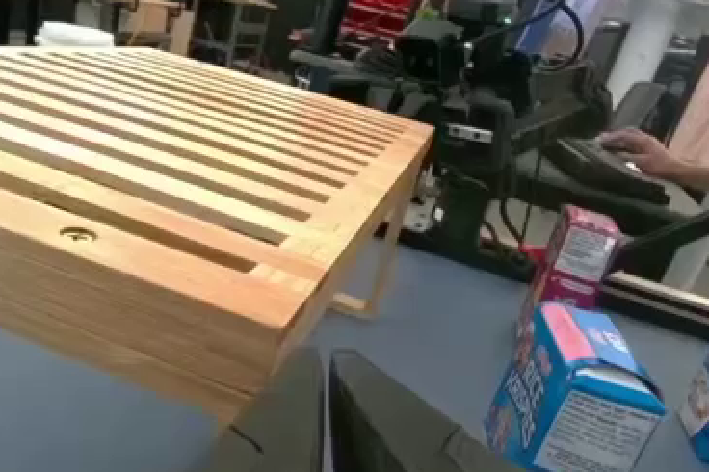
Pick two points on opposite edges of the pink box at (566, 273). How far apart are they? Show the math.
Physical size ~ 4.6 cm
Edges: (542, 264), (597, 286)
Size in pixels = sqrt((597 - 542)**2 + (286 - 264)**2) = 59 px
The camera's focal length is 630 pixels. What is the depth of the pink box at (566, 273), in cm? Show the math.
Distance from the camera = focal length * physical size / size in pixels = 630 * 4.6 / 59 = 49.1 cm
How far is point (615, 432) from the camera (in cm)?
24.7
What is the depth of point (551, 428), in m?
0.255
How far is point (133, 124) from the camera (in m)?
0.257
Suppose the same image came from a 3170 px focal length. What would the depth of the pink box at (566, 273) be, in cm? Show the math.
Distance from the camera = focal length * physical size / size in pixels = 3170 * 4.6 / 59 = 247.2 cm
